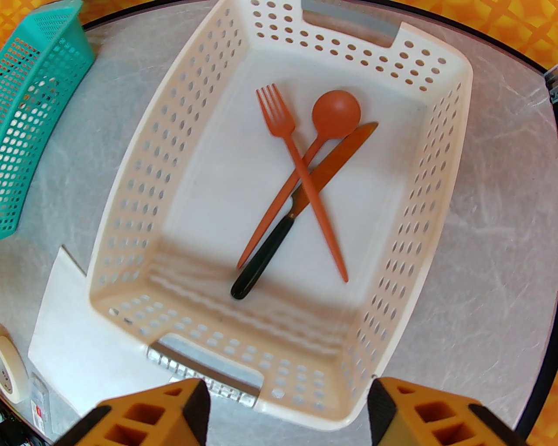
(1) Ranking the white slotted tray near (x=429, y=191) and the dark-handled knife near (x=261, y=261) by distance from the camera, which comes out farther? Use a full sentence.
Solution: Measured from the camera, the farther of the white slotted tray near (x=429, y=191) and the dark-handled knife near (x=261, y=261) is the dark-handled knife.
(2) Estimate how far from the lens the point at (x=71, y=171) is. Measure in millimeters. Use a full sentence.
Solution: The distance from the camera to the point at (x=71, y=171) is 264 mm.
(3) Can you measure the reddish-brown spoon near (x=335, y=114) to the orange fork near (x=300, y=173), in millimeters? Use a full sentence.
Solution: The Euclidean distance from the reddish-brown spoon near (x=335, y=114) to the orange fork near (x=300, y=173) measures 60 mm.
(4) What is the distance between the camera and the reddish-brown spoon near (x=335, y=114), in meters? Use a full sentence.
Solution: The camera sees the reddish-brown spoon near (x=335, y=114) at a depth of 0.226 m.
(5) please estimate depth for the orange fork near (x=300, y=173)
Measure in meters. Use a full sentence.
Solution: The depth of the orange fork near (x=300, y=173) is 0.234 m.
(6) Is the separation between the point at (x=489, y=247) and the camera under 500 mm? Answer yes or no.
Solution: yes
